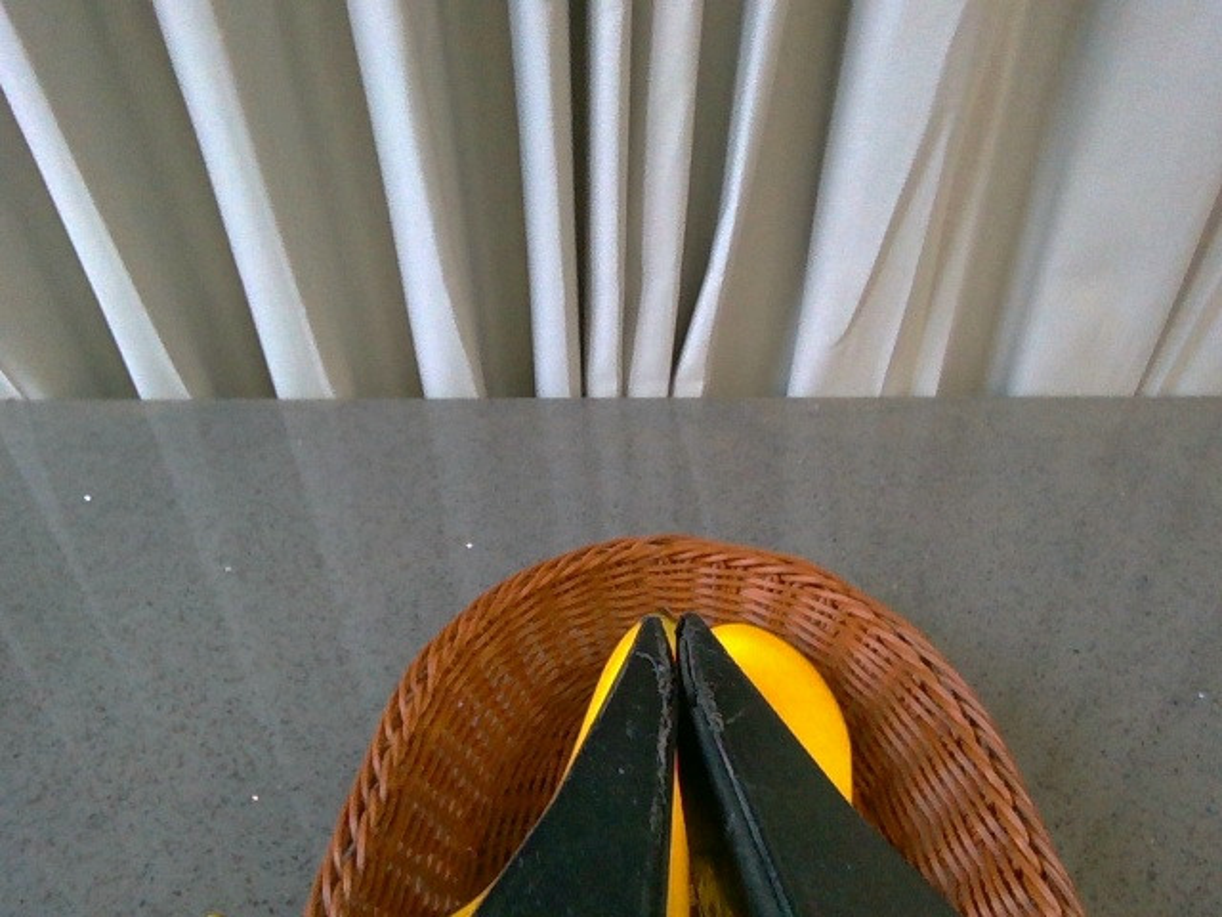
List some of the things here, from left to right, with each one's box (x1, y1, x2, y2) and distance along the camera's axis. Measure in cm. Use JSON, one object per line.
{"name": "white curtain", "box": [0, 0, 1222, 399], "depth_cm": 60.7}
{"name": "brown wicker basket", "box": [306, 537, 1083, 917], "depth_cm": 32.3}
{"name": "yellow fruit", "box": [712, 623, 852, 802], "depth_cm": 32.6}

